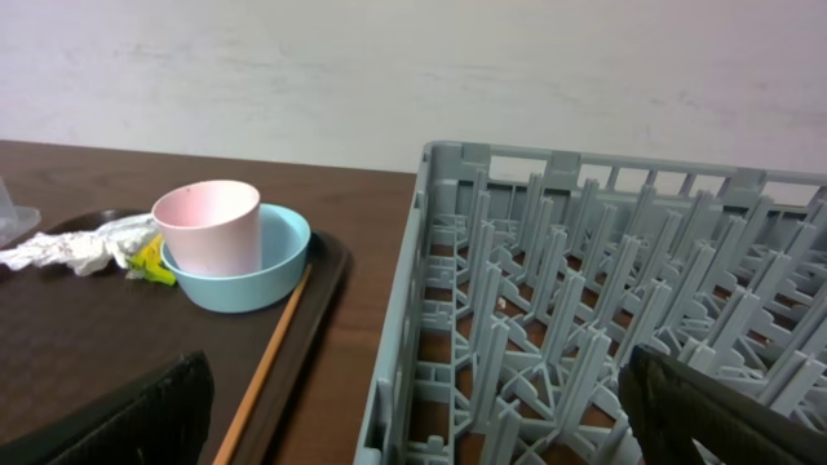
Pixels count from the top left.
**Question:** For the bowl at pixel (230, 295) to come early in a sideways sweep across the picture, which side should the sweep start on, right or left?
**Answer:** left

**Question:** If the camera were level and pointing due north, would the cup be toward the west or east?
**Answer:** west

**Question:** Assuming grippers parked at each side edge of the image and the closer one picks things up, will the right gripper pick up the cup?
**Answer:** no

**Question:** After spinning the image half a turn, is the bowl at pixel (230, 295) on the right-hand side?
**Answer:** yes

